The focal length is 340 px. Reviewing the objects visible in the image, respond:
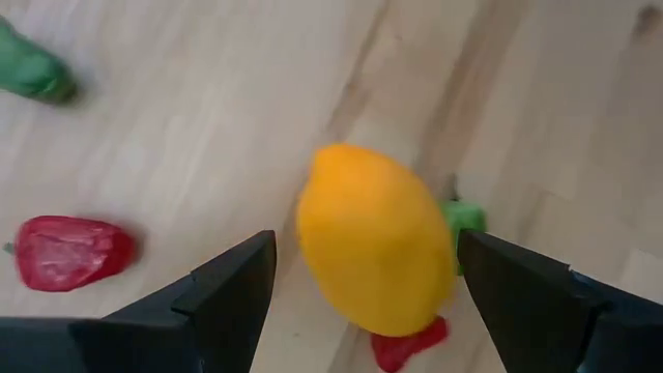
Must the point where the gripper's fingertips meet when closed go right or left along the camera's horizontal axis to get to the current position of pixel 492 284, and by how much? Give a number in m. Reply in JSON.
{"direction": "right", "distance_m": 0.031}

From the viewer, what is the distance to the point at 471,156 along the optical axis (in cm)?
17.7

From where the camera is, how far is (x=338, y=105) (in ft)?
0.541

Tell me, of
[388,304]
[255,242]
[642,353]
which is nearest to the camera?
[642,353]

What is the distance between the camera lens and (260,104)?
158mm

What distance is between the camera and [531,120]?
18.5cm

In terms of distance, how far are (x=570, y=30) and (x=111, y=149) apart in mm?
249

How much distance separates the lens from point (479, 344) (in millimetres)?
176

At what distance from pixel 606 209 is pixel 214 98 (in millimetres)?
223

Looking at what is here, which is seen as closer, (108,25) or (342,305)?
(342,305)

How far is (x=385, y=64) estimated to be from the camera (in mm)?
170

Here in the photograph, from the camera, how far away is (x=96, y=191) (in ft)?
0.475

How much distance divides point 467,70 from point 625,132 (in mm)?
106

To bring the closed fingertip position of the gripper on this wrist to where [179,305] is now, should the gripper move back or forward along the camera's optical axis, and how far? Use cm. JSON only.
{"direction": "back", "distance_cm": 5.0}

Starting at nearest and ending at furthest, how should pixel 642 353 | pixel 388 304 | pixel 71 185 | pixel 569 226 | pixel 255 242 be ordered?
pixel 642 353
pixel 255 242
pixel 388 304
pixel 71 185
pixel 569 226

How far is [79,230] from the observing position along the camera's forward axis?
0.127 meters

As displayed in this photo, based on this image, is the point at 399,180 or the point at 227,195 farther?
the point at 227,195

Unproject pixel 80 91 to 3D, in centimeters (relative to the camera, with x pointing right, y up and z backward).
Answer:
(-11.0, 4.3, -14.4)

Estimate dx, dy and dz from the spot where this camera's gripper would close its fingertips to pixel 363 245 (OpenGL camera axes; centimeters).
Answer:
(0.0, 0.0, -0.5)

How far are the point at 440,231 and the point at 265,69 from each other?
10.8 cm

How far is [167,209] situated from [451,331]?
0.498 feet

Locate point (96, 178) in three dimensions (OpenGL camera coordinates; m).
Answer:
(-0.103, 0.005, -0.145)

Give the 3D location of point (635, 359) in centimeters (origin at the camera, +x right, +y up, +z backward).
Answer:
(4.6, -2.6, -5.1)

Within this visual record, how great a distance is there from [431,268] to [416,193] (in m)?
0.027

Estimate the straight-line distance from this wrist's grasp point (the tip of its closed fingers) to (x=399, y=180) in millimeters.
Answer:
29

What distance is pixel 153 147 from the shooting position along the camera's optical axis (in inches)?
5.88

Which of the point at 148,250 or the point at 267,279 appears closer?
the point at 267,279
